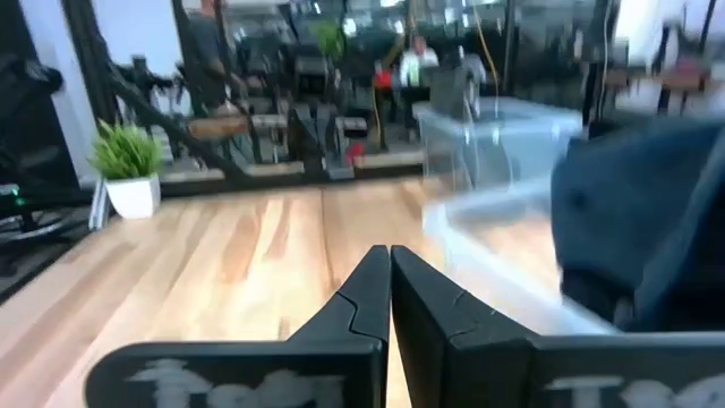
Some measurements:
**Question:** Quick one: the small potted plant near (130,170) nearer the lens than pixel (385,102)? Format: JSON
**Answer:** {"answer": true}

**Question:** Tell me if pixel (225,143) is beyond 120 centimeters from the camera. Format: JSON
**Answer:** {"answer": true}

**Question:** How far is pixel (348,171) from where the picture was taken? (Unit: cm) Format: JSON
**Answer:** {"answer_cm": 76.5}

